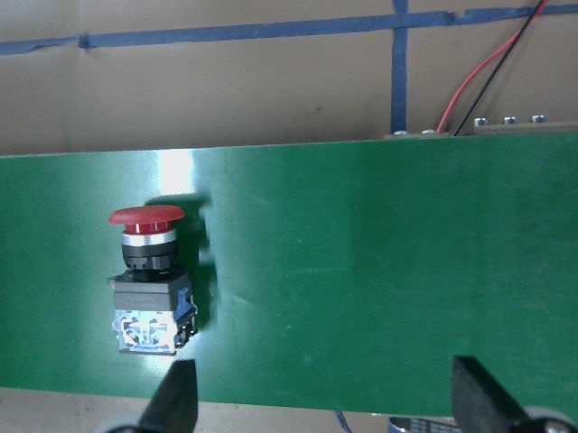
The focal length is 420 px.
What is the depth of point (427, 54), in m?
0.28
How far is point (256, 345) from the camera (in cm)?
24.2
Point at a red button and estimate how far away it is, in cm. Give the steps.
Location: (143, 220)
Opposite edges: (108, 219), (177, 219)
Size in the image = 177 - 108 = 69 px
Real size ≈ 3.6 cm
Depth = focal length · real size / size in the image = 420 · 3.6 / 69 = 21.9 cm
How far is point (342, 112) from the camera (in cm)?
29.4
